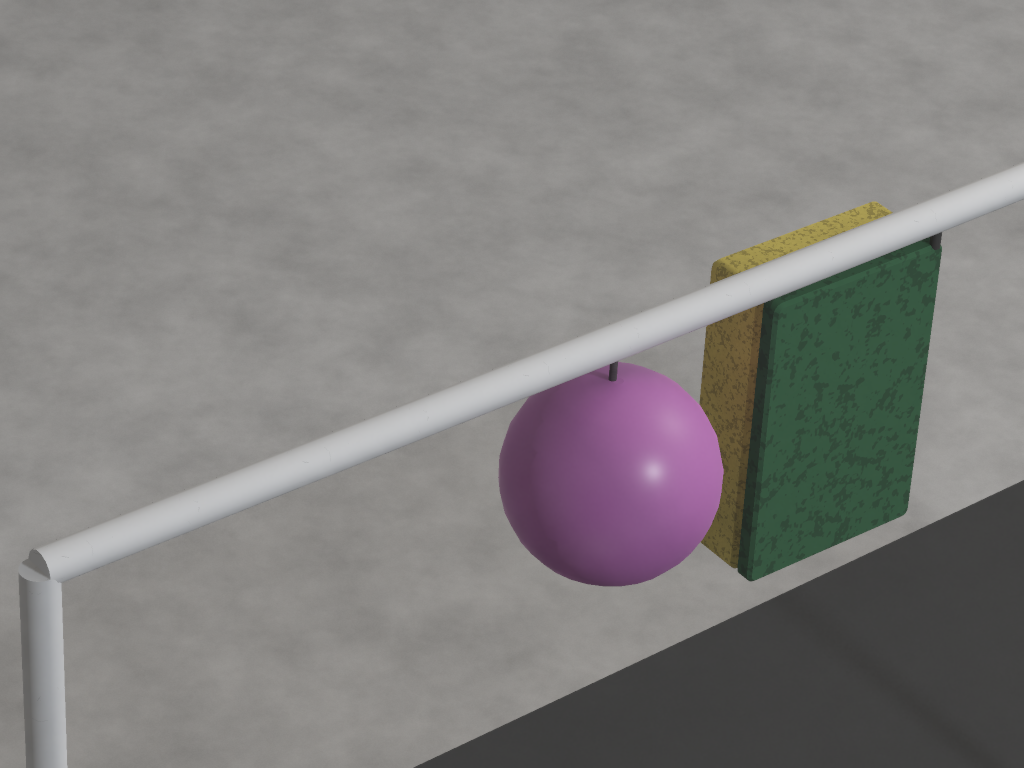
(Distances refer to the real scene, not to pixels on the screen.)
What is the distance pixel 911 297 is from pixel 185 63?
206.5 cm

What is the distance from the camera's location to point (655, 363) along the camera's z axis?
101.70 inches

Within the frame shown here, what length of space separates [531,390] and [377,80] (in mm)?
2110

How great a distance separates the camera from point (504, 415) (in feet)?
8.257

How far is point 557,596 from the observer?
7.679 feet

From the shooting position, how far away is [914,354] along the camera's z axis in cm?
92.9

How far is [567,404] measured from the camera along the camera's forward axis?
85.2 centimetres

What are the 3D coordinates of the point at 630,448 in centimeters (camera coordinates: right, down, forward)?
(2.9, 1.6, 84.4)

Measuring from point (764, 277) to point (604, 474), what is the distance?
7.0cm

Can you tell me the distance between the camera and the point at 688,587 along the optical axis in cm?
235.6

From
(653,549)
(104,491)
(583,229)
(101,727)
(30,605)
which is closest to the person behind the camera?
(30,605)

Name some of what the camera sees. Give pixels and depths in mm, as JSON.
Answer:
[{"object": "ball", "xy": [611, 476], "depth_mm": 842}]

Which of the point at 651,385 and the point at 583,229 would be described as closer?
the point at 651,385

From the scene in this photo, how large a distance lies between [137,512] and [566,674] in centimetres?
151.1

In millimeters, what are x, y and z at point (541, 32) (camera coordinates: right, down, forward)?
(26, -306, 3006)

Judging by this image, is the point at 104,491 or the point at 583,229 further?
the point at 583,229

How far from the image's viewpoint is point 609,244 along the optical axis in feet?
8.926

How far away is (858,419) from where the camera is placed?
36.53 inches
